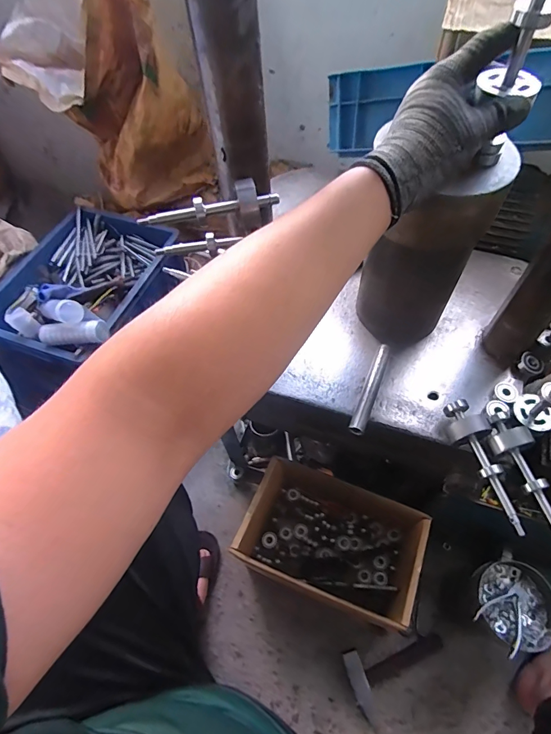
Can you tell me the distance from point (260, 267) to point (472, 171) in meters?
0.272

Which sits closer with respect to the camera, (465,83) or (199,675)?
(465,83)

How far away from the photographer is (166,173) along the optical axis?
3.506ft

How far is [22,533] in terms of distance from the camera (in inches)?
7.16

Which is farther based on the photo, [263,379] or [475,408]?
[475,408]

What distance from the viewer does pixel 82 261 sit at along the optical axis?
1.017 m

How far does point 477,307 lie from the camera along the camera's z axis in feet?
2.010

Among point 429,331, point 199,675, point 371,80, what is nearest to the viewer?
point 199,675

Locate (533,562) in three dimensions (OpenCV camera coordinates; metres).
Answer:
(0.509, 0.387, 0.722)

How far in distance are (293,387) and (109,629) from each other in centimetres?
34.1

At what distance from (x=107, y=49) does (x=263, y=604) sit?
119.5cm

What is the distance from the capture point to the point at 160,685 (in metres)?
0.431

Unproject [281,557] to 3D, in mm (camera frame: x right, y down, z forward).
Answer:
(15, 393, 795)

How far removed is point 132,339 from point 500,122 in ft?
1.105

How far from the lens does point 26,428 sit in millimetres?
215

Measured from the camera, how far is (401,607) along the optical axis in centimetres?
62.1

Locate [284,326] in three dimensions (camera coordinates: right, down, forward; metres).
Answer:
(0.007, -0.028, 0.276)

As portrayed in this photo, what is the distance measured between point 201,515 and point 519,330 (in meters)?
0.756

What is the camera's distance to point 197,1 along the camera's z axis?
0.350 meters

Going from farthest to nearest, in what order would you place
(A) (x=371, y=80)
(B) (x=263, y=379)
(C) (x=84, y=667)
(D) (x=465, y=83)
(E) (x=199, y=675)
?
(A) (x=371, y=80), (E) (x=199, y=675), (C) (x=84, y=667), (D) (x=465, y=83), (B) (x=263, y=379)

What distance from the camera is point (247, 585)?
813 mm

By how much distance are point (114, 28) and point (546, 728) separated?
141.9cm

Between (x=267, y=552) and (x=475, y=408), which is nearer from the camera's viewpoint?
(x=475, y=408)
